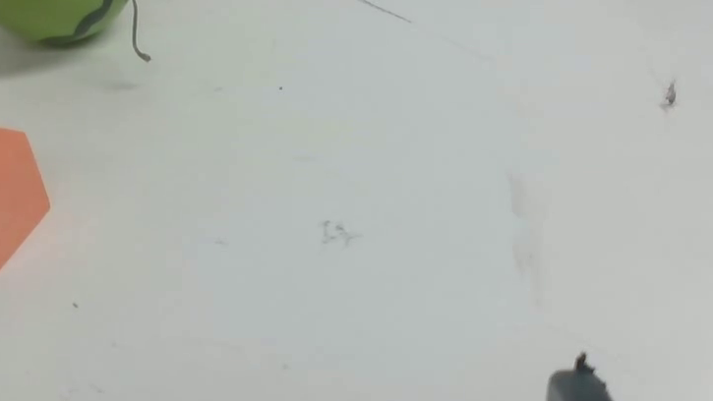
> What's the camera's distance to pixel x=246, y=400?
Roughly 10 inches.
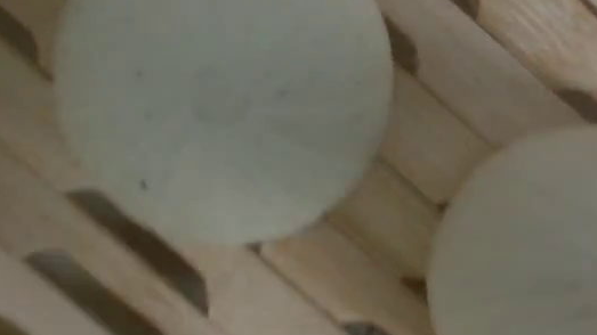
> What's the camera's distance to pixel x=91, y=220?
Roughly 7 inches.
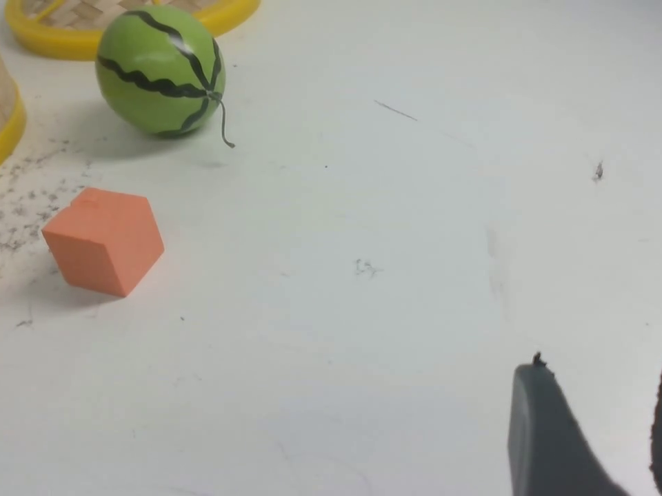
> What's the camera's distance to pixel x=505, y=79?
Roughly 17 inches.
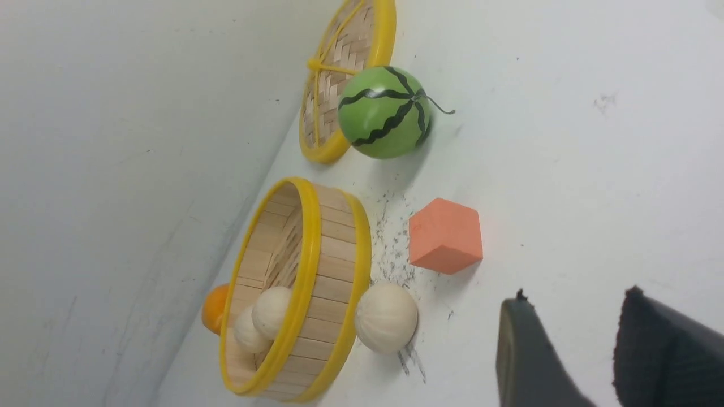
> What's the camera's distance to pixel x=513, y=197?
Roughly 13 inches.
